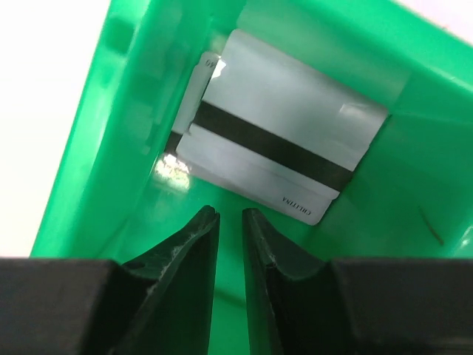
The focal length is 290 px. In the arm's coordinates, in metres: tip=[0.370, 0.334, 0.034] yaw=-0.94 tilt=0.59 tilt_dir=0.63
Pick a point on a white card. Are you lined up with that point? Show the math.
White card: at (277, 151)
Where the gripper would land: (230, 201)
Offset right in the picture ≈ 0.025 m
Offset up in the picture ≈ 0.030 m
Picture right, in the arm's axes = (cos(yaw), sin(yaw)) = (cos(-0.94), sin(-0.94)) = (0.590, -0.808)
Picture up, in the arm's axes = (-sin(yaw), cos(yaw)) = (0.808, 0.590)
Move = offset right * picture right + offset up * picture up = 0.025 * (0.590, -0.808) + 0.030 * (0.808, 0.590) = (0.039, -0.003) m
Goal = tip + move = (0.370, 0.334) + (0.039, -0.003) = (0.409, 0.331) m
Length of the move = sqrt(0.039^2 + (-0.003)^2) = 0.039 m
Lined up (within 0.02 m)? 0.039 >= 0.02, so no
